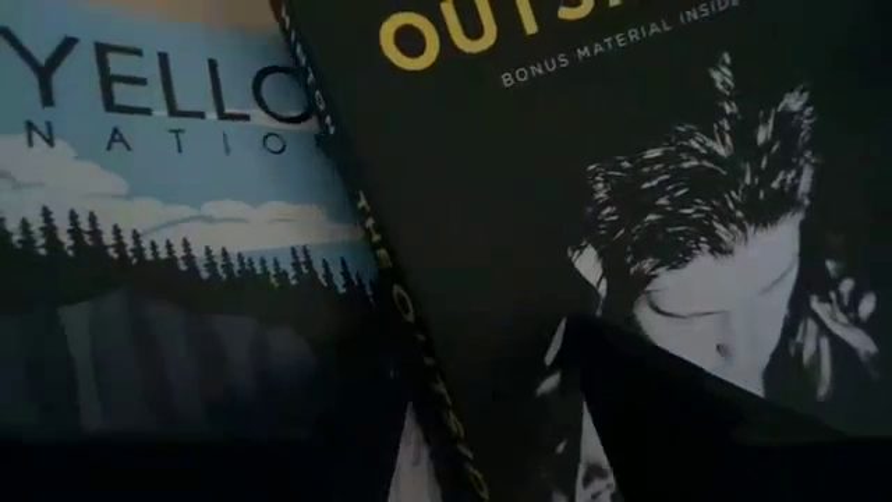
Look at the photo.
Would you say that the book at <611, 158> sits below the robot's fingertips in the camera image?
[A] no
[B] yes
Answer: [A] no
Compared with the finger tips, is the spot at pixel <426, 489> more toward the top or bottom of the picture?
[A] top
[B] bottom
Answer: [B] bottom
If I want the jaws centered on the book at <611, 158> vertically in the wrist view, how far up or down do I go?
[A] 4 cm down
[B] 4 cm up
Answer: [B] 4 cm up
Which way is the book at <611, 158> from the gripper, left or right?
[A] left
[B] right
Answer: [B] right
